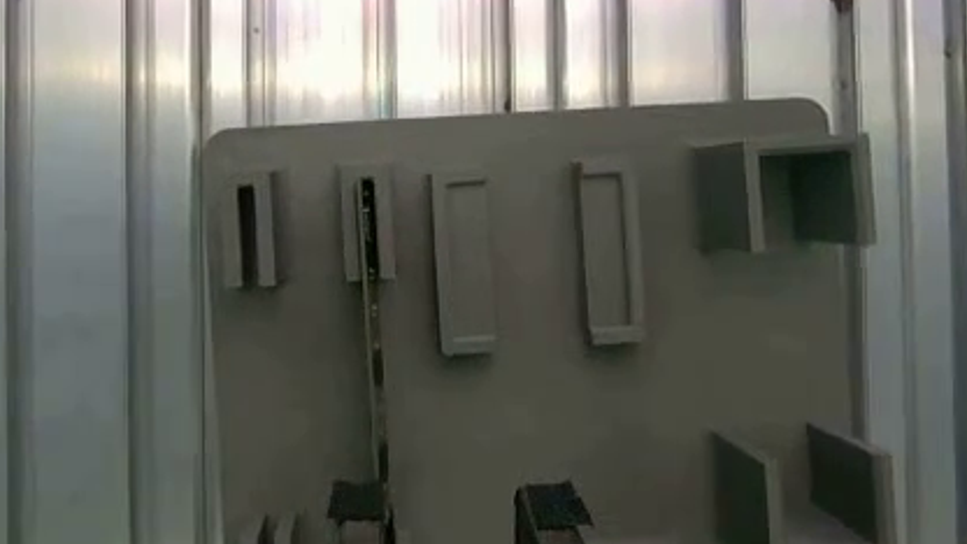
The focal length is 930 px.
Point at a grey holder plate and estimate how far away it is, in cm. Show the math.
Pixel: (579, 331)
Opposite edges: (221, 426), (848, 389)
Span in the image = √((848 − 221)² + (426 − 389)²) = 628 px
True span ≈ 20.6 cm
Depth = focal length × true span / span in the image = 930 × 20.6 / 628 = 30.5 cm
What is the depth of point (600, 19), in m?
0.312
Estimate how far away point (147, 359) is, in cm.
30.2
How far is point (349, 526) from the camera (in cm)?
13.7
